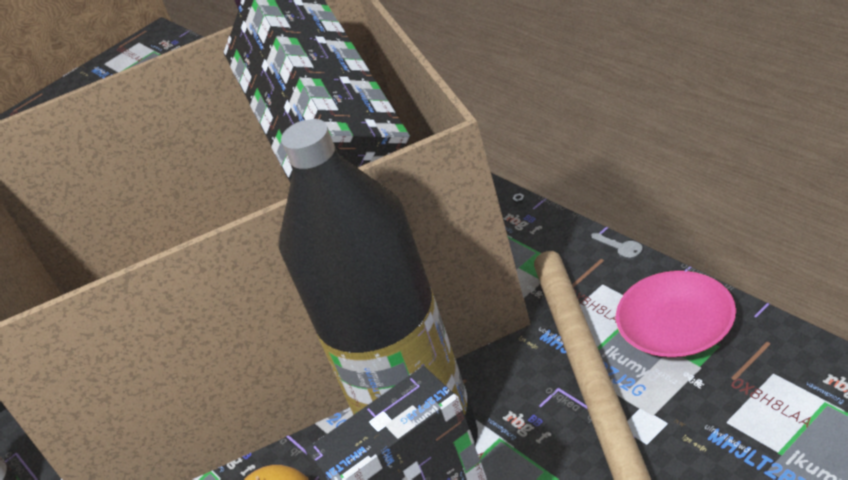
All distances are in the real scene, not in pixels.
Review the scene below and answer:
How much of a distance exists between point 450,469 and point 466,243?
0.23 m

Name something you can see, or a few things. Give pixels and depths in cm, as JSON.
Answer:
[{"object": "bottle", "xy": [360, 274], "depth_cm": 69.1}, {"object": "key", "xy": [622, 248], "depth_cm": 97.1}]

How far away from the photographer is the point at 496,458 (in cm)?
83.6

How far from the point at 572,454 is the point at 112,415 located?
0.35 meters

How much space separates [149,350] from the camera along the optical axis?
80.7 centimetres

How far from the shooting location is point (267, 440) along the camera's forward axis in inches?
35.50

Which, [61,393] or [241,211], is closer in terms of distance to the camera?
[61,393]

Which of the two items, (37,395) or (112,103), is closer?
(37,395)

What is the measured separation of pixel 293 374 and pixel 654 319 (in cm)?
30.3

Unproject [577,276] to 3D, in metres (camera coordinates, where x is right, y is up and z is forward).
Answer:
(0.138, -0.033, 0.963)

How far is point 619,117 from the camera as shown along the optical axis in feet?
7.96

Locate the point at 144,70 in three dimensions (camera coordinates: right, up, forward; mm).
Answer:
(-259, 157, 996)

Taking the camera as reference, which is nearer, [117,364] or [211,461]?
[117,364]

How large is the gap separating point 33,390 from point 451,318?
0.33 m

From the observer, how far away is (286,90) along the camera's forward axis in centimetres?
86.1

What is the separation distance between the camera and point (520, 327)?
3.056 ft

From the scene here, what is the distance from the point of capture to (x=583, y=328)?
0.88 m

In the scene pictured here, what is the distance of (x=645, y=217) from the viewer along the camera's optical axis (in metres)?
2.16
